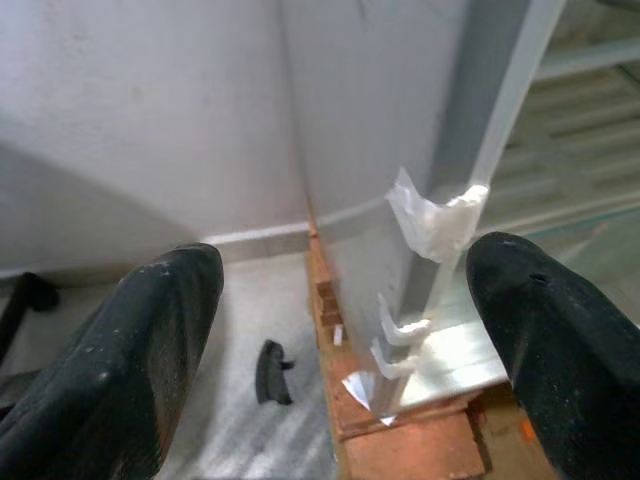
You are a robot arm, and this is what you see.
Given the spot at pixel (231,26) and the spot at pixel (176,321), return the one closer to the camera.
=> the spot at pixel (176,321)
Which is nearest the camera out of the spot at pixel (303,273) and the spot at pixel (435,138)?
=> The spot at pixel (435,138), it seems.
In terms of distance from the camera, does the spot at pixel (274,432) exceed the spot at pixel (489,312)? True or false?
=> true
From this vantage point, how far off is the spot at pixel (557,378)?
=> The spot at pixel (557,378) sits about 6.8 cm away.
